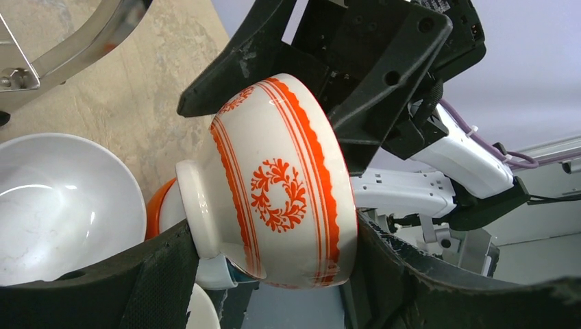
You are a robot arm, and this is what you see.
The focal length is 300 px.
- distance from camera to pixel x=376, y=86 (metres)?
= 0.152
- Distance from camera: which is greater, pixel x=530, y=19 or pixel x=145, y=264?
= pixel x=530, y=19
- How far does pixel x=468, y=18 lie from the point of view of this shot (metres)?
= 0.220
